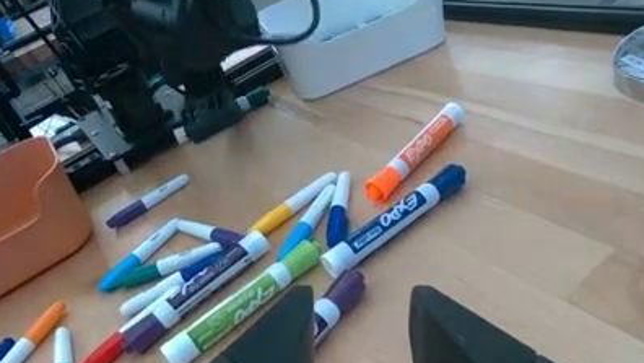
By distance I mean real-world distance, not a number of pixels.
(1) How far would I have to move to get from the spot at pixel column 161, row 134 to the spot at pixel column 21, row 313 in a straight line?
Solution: 25.7 cm
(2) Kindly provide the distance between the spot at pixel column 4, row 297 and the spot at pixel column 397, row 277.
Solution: 36.2 cm
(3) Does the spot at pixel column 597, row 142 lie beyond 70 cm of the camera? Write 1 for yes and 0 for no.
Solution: 0
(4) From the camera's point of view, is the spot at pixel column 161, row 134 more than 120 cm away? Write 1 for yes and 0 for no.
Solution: 0
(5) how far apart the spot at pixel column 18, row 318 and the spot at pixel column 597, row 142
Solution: 47.0 cm
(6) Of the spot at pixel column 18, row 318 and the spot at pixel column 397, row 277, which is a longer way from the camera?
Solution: the spot at pixel column 18, row 318
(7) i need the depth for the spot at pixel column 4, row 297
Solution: 46.5 cm
